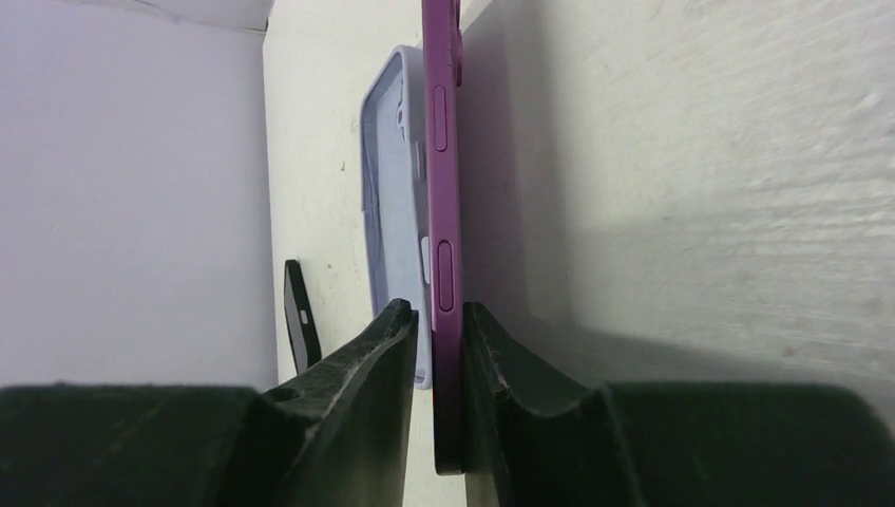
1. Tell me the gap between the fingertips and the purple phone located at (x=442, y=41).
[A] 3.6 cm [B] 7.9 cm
B
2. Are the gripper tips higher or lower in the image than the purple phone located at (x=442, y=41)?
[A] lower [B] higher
A
